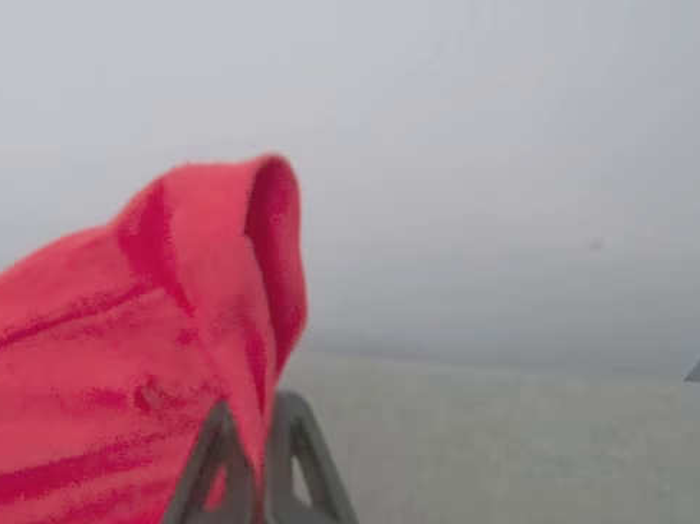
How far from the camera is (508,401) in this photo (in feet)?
0.953

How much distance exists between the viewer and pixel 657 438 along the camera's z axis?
0.279 metres

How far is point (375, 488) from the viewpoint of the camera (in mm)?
261

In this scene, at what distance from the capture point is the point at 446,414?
284 mm

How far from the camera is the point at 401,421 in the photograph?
0.282 m

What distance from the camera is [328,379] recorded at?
298 mm

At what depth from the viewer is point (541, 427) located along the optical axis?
0.281 metres

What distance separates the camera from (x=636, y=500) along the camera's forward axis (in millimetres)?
260

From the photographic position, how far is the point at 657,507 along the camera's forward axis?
0.258 metres
